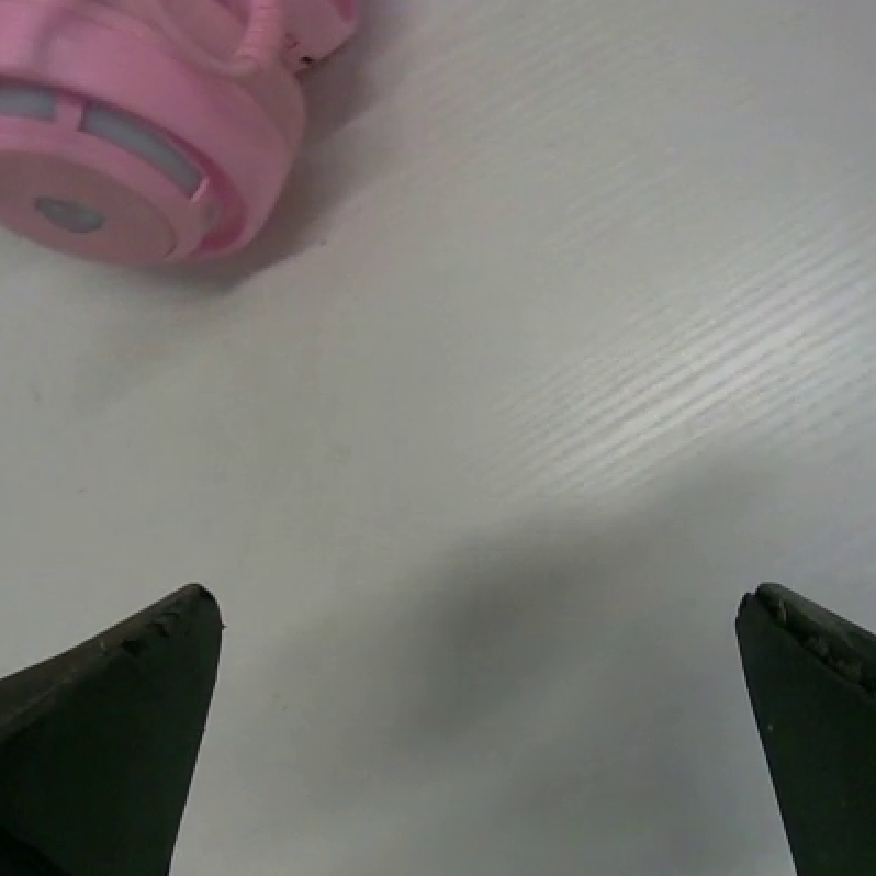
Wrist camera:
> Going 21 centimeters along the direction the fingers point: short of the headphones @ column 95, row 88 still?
No
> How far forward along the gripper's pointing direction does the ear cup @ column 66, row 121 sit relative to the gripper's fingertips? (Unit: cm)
10.8 centimeters
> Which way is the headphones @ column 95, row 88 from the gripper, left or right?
Left
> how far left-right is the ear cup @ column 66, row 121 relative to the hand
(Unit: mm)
93 millimeters to the left
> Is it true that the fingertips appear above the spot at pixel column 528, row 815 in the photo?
Yes
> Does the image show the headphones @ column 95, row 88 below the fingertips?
No
